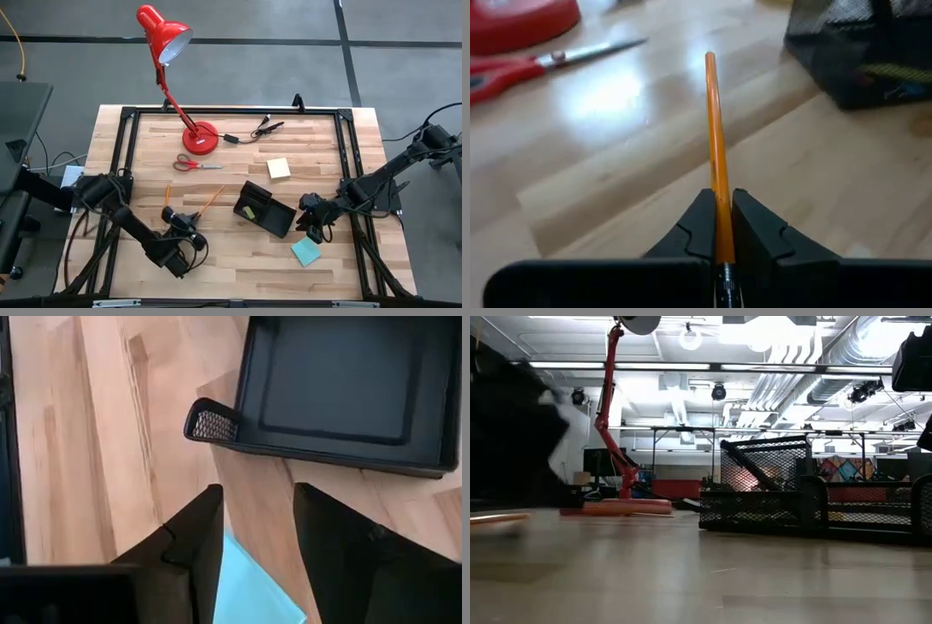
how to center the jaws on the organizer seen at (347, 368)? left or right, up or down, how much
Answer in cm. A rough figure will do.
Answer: Adjust 5 cm right and 3 cm up.
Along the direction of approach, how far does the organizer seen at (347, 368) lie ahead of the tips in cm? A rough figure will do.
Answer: About 8 cm.
